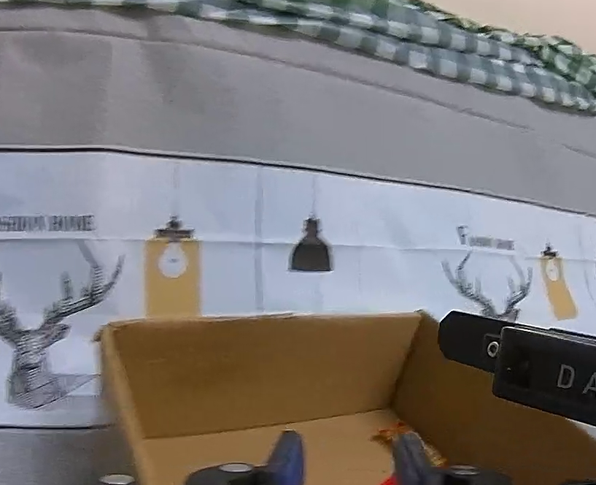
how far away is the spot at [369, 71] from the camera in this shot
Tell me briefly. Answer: Maybe 69.9 cm.
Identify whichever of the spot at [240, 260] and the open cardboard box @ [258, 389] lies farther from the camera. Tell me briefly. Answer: The farther one is the spot at [240, 260].
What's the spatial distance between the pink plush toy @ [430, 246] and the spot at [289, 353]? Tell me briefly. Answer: I'd need a view that shows the pink plush toy, and this one doesn't.
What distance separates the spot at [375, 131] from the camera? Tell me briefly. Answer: I'd estimate 70.5 cm.
